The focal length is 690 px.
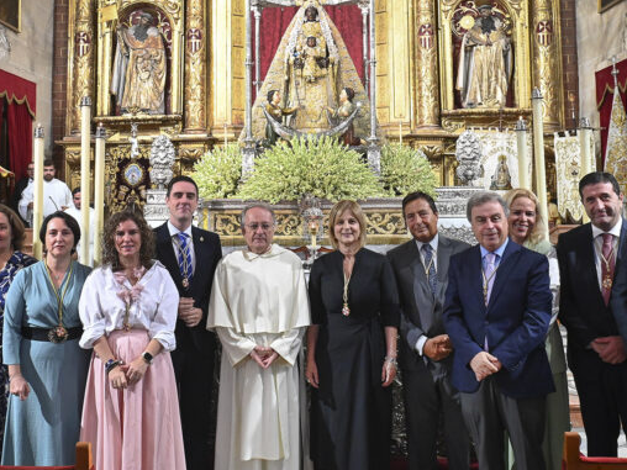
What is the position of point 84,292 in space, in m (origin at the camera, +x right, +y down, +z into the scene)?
(-1.00, 0.25, 2.95)

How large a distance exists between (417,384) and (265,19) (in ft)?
30.3

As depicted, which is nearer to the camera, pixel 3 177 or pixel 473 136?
pixel 473 136

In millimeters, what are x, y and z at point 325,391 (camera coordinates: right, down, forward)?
(54, 755, 3365)

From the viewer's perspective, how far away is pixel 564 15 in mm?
11448

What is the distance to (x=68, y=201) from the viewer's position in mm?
9531

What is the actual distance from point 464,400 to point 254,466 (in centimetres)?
106

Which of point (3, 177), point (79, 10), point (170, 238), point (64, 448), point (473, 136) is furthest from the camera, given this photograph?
point (79, 10)

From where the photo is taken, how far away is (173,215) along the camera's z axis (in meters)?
3.54

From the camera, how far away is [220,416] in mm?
3402

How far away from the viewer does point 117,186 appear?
10956mm

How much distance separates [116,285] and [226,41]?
8702 mm

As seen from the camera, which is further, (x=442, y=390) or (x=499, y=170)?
(x=499, y=170)

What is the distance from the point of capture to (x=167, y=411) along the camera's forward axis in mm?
3054

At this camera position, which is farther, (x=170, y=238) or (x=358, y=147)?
(x=358, y=147)

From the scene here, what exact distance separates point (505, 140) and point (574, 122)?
183 centimetres

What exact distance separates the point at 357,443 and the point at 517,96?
359 inches

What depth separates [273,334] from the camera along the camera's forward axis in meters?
3.37

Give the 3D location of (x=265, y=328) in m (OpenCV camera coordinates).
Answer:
(-0.23, 0.45, 3.34)

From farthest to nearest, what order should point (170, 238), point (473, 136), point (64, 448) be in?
point (473, 136), point (170, 238), point (64, 448)

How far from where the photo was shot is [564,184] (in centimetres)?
981

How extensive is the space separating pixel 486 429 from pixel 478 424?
4cm

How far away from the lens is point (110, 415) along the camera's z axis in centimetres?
297
